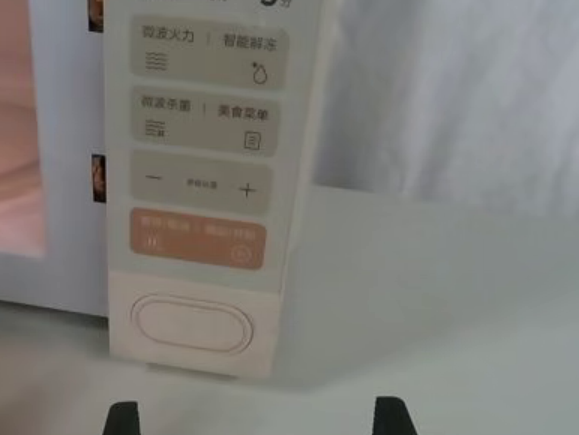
camera-to-button distance: 27.8 cm
camera-to-orange key distance: 25.6 cm
the orange key length: 5.8 cm
approx. length of the button: 5.8 cm
